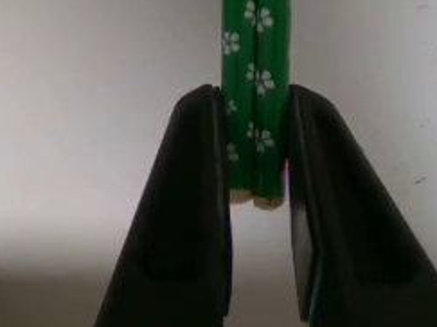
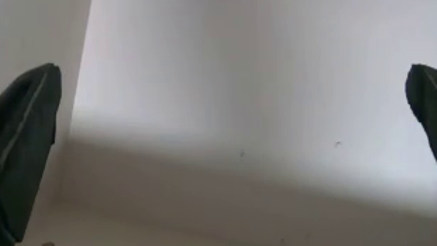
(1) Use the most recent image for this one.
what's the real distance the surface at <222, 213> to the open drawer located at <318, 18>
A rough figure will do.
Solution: 16 cm
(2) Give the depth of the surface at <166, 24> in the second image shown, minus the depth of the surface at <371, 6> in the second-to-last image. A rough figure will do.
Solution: 18 cm
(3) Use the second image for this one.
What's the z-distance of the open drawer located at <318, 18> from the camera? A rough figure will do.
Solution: 32 cm
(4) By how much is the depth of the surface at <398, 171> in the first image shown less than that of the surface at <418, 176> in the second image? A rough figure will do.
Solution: 16 cm
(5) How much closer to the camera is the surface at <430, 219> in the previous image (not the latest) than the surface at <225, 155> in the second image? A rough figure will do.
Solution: 16 cm
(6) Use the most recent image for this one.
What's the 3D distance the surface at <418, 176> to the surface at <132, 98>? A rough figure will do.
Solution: 22 cm
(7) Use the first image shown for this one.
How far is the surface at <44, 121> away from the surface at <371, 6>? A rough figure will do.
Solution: 11 cm
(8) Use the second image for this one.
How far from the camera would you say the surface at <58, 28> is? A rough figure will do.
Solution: 29 cm
